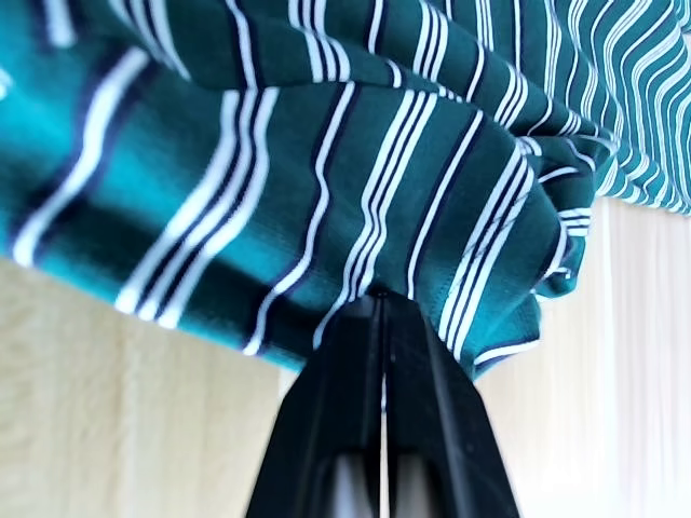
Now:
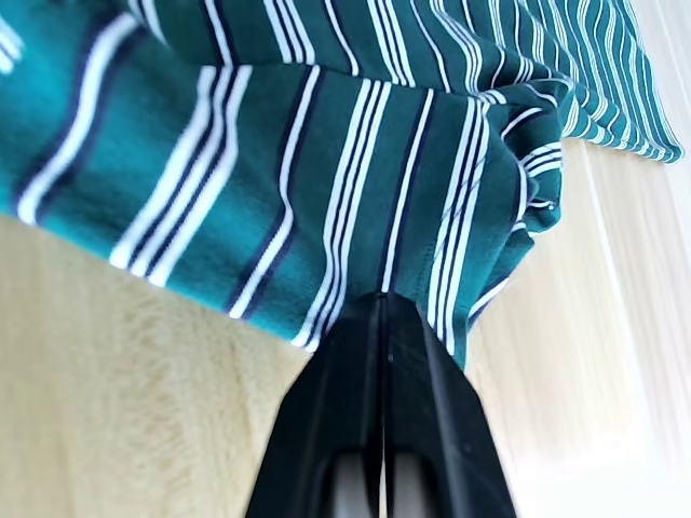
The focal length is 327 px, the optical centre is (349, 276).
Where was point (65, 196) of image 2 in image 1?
moved
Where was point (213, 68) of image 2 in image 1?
moved
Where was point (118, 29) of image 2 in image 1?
moved
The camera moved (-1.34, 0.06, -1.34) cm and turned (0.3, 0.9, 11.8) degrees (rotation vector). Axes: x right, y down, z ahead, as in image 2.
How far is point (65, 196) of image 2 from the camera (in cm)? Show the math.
Match in image 1: it moved, so can't triangulate
Depth ≈ 7.1 cm
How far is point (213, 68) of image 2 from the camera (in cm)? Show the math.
Match in image 1: it moved, so can't triangulate
Depth ≈ 8.5 cm
